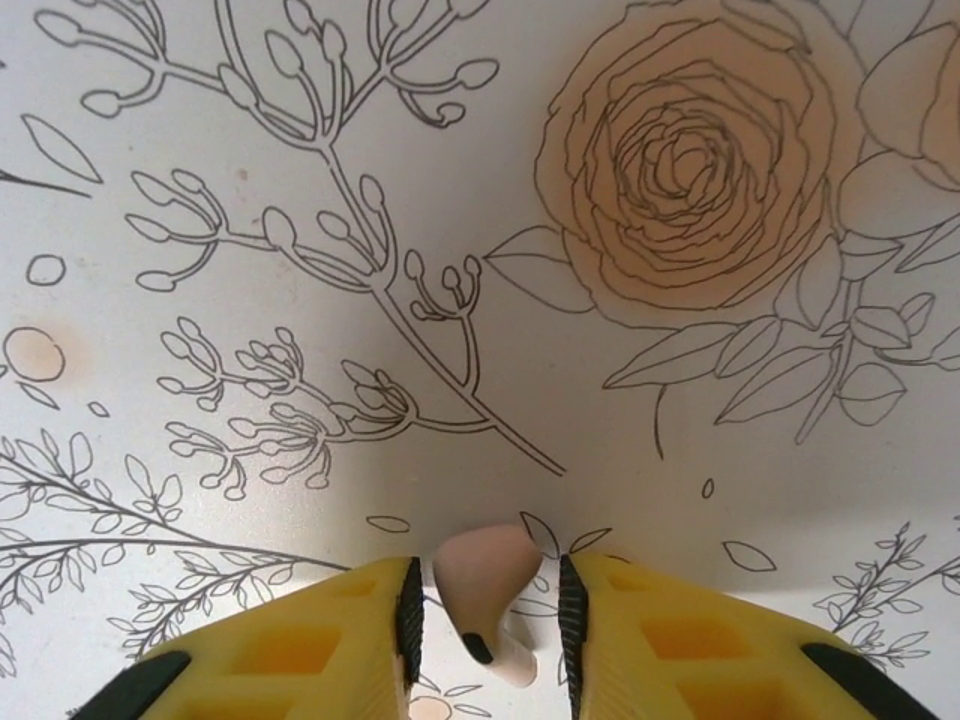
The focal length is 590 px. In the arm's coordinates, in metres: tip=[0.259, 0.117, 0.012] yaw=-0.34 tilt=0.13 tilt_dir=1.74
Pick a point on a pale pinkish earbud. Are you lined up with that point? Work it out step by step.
Pale pinkish earbud: at (483, 576)
Where the gripper would land: (491, 582)
Gap right in the image: about -0.001 m
Gap up in the image: about 0.004 m
Image right, in the arm's axes = (cos(yaw), sin(yaw)) = (cos(-0.34), sin(-0.34)) = (0.943, -0.333)
Image up, in the arm's axes = (-sin(yaw), cos(yaw)) = (0.333, 0.943)
Move = gap right * image right + gap up * image up = -0.001 * (0.943, -0.333) + 0.004 * (0.333, 0.943) = (0.000, 0.004) m
New position = tip + move = (0.259, 0.117) + (0.000, 0.004) = (0.259, 0.121) m
Length of the move = sqrt(0.000^2 + 0.004^2) = 0.004 m
Lined up (within 0.02 m)? 0.004 < 0.02, so yes
